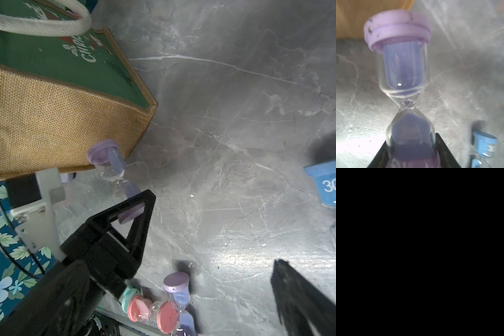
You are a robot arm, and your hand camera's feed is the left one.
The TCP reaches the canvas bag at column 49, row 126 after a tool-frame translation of 0.18 m left, 0.01 m up and 0.20 m forward.
